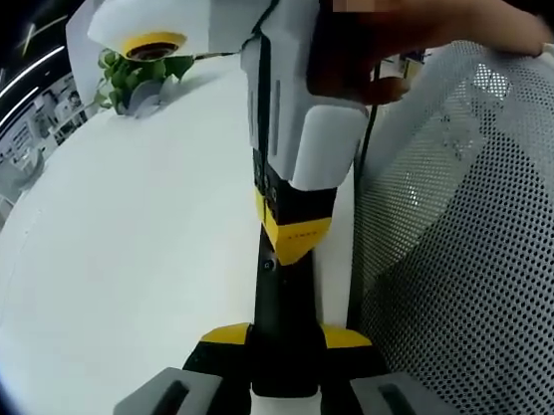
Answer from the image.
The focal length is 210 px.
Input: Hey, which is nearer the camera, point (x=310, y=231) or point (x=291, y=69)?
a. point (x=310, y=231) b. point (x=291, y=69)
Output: b
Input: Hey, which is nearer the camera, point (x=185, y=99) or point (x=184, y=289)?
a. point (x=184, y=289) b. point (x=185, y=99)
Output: a
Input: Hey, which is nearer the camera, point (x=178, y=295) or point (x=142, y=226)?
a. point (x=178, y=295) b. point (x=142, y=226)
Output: a
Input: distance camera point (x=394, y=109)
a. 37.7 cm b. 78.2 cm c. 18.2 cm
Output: c
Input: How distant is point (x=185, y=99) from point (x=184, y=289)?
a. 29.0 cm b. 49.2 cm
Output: b
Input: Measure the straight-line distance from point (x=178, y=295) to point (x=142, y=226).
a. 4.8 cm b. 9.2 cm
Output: b
